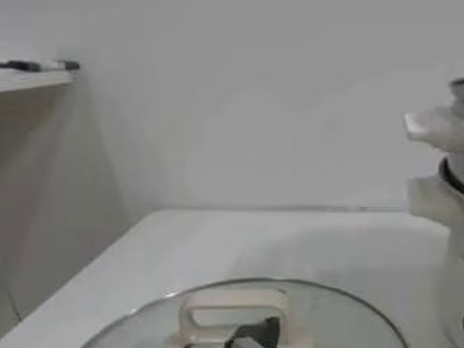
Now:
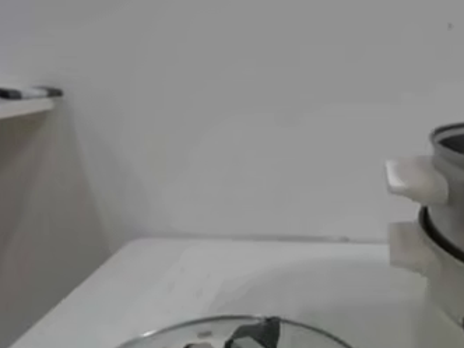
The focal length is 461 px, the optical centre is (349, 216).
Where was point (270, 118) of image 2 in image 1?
[286, 85]
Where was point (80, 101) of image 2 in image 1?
[97, 74]
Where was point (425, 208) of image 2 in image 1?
[445, 161]
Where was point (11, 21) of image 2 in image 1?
out of view
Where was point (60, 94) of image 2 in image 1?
[78, 67]
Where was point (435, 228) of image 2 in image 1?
[456, 178]
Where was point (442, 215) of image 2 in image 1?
[463, 163]
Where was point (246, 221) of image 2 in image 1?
[264, 191]
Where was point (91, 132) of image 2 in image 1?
[109, 104]
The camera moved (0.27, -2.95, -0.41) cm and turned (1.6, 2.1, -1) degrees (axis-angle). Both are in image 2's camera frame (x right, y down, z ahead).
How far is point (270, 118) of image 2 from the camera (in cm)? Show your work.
Same point in image 1: (286, 85)
Lens distortion: small
Corrected for the turn = (286, 85) rotated by (-1.6, -2.1, 1) degrees = (271, 97)
Disparity in y = 97 - 118 = -21 px
Pixels from centre = 97 - 216 = -119 px
Depth = (focal length · move down - pixels from centre · move ahead) / disparity = (461 · (-2.95) - (-119) · (-0.41)) / (-21) = (-1359.95 - 48.79) / (-21) = -1408.74 / (-21) = 67.1 cm
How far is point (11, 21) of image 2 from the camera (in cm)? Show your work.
Same point in image 1: out of view, so can't triangulate
Depth ≈ 62.3 cm
